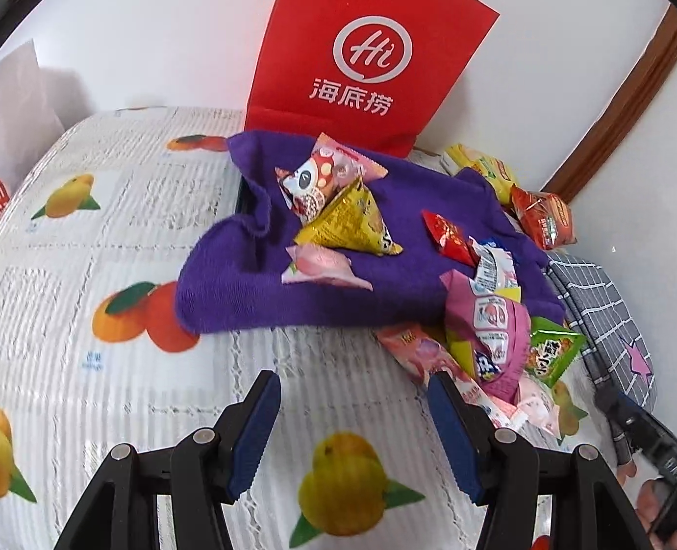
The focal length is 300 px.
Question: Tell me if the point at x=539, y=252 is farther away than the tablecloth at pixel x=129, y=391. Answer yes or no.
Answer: yes

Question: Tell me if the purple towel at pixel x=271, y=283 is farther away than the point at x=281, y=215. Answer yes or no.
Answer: no

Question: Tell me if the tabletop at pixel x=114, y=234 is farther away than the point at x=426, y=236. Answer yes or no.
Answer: no

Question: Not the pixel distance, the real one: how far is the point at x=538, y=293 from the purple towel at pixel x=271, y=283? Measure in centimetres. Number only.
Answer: 29.1

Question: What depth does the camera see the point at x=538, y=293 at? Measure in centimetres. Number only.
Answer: 28.9

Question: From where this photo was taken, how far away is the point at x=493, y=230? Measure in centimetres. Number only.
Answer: 36.6

